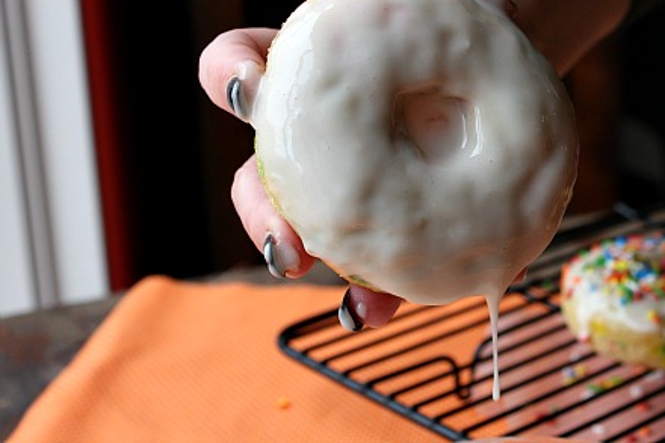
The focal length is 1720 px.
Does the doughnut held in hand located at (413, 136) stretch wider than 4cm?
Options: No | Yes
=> Yes
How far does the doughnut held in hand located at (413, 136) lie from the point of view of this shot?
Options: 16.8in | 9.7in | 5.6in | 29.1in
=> 16.8in
